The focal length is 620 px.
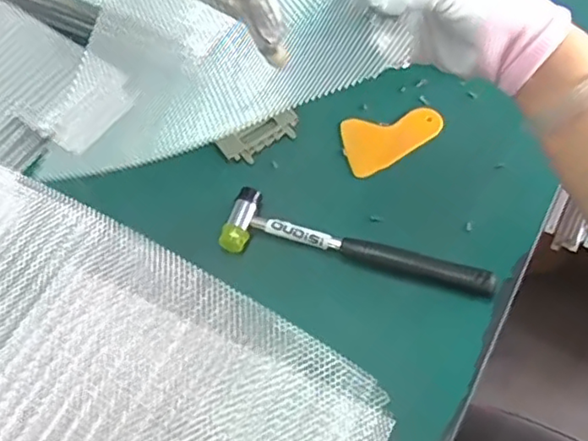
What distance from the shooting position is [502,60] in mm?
425

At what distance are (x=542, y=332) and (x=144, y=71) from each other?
93.7 cm

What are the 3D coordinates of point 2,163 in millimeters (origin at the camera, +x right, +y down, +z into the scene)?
(-284, -56, 607)

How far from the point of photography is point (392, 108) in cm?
65.3

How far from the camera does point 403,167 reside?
61.5cm

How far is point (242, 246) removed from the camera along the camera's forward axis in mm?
577

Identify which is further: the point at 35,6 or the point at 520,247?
the point at 35,6

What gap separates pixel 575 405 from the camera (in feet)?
3.88

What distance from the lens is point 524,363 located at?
48.02 inches

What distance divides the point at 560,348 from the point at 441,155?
762 millimetres

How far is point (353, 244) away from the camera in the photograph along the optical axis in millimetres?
560

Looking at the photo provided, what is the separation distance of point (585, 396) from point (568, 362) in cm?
6.9

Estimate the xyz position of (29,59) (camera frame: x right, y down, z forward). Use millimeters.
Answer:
(-276, -168, 648)

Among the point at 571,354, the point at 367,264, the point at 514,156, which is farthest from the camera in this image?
the point at 571,354

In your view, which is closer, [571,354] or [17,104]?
[17,104]

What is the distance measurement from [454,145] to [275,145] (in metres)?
0.18

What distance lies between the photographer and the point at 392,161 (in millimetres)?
619

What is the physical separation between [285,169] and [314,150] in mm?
36

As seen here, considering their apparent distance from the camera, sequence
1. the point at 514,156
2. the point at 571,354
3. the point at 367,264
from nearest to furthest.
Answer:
the point at 367,264, the point at 514,156, the point at 571,354

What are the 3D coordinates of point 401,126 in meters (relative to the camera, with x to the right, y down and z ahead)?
(0.110, -0.096, 0.633)

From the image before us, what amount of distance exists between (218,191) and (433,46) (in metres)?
0.27

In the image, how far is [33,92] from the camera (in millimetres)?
629

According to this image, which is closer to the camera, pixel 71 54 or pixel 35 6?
pixel 71 54
